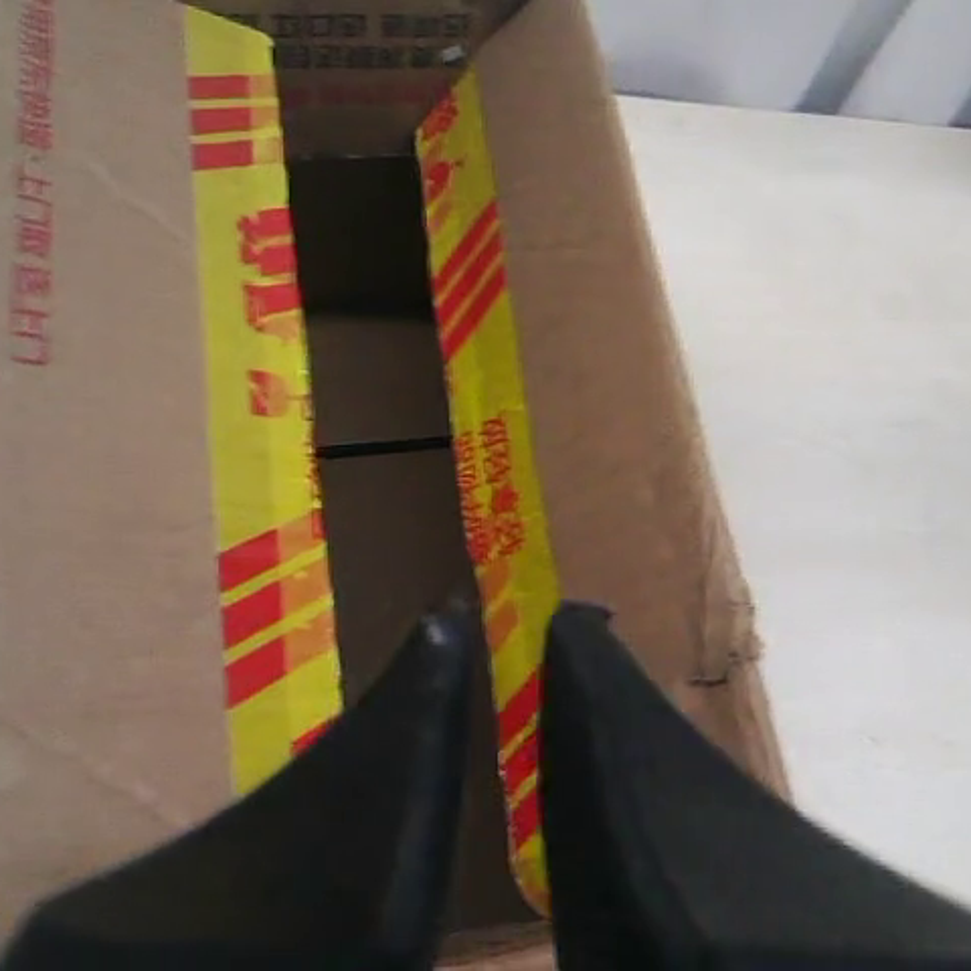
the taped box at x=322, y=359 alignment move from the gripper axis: 79 mm left, 61 mm down.
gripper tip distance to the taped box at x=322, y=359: 400 mm.
